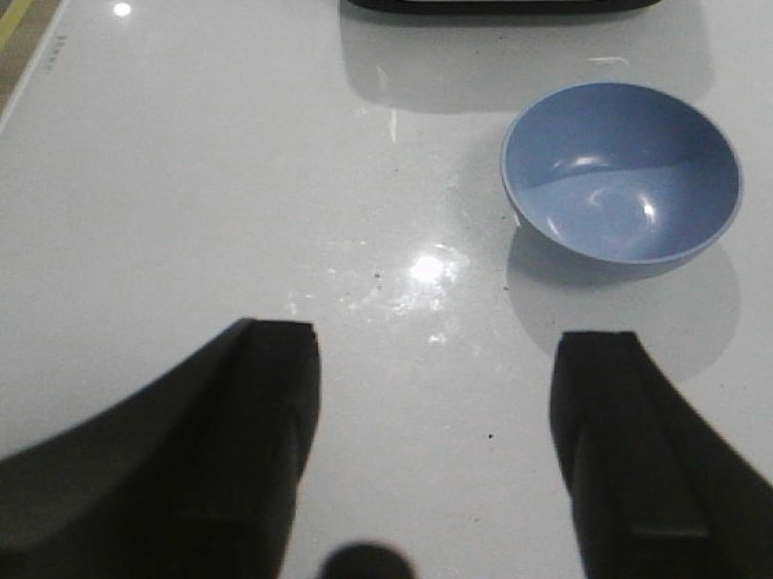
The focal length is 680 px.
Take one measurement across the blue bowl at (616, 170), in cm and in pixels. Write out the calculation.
Real size ≈ 13.5 cm
Opposite edges: (524, 110), (719, 237)
Size in pixels = √((719 - 524)² + (237 - 110)²) = 233 px
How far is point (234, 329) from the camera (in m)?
0.110
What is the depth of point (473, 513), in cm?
33.4
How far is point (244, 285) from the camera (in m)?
0.411
